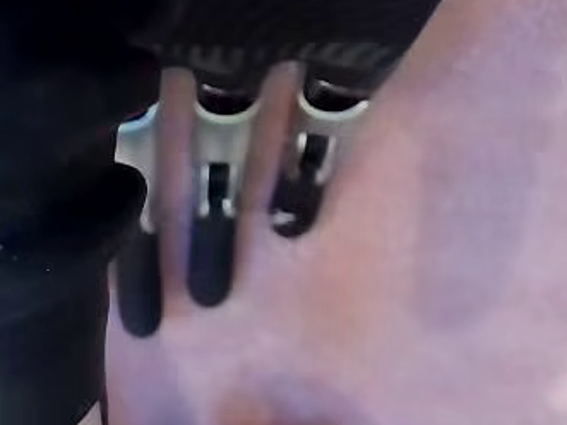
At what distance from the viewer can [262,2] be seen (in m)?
0.077

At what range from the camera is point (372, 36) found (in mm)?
87

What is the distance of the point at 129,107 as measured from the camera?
59 millimetres

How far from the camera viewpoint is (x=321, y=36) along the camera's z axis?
85 millimetres

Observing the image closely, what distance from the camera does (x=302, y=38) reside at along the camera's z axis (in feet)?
0.277

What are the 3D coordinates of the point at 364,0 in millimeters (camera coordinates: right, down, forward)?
(10, -29, 79)

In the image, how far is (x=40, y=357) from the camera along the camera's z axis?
0.059 m

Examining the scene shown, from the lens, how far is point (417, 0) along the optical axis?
0.268 ft

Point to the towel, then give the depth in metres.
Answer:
[521,167], 0.141 metres

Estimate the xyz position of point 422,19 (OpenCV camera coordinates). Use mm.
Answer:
(19, -28, 86)

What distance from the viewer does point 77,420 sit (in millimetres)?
68
